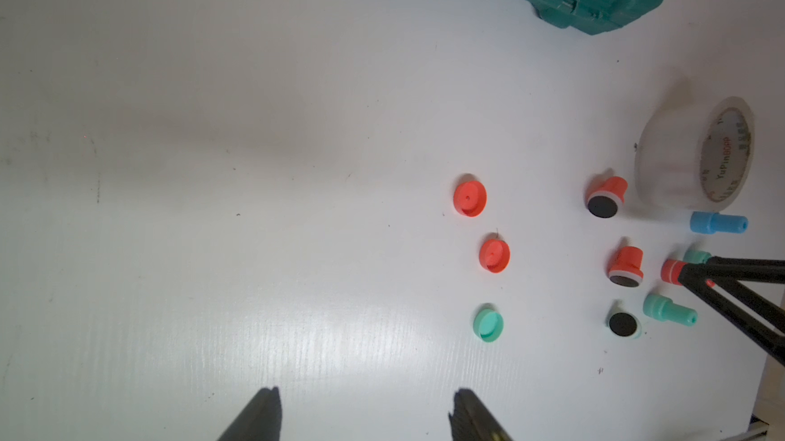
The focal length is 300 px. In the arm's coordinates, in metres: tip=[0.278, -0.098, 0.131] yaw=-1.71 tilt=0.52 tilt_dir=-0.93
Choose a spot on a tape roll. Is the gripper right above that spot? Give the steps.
Tape roll: pixel (695, 146)
Where the gripper would land: (301, 293)
Gap right in the picture ≈ 0.336 m
Gap up in the picture ≈ 0.103 m
Picture right, in the arm's axes = (cos(yaw), sin(yaw)) = (cos(-1.71), sin(-1.71)) = (-0.139, -0.990)
Picture up, in the arm's axes = (-sin(yaw), cos(yaw)) = (0.990, -0.139)
Move = gap right · picture right + gap up · picture up = 0.336 · (-0.139, -0.990) + 0.103 · (0.990, -0.139) = (0.055, -0.347) m
New position = tip + move = (0.278, -0.098) + (0.055, -0.347) = (0.333, -0.445) m
Length of the move = √(0.055² + (-0.347)²) = 0.351 m
Lined up (within 0.02 m)? 0.351 ≥ 0.02, so no
